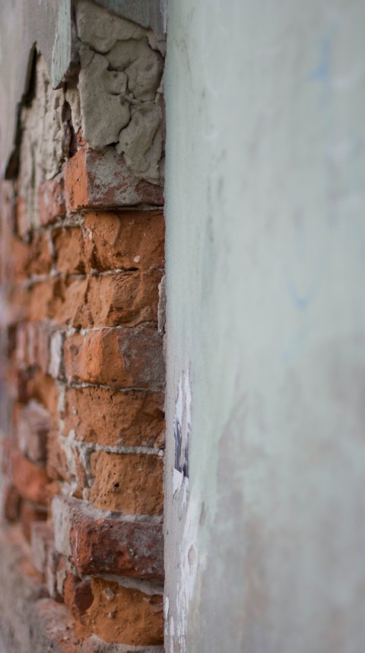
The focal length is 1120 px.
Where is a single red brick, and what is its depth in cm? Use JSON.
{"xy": [107, 541], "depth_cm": 123.2}
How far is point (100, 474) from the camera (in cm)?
126.6
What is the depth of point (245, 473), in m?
0.990
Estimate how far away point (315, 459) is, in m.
0.912
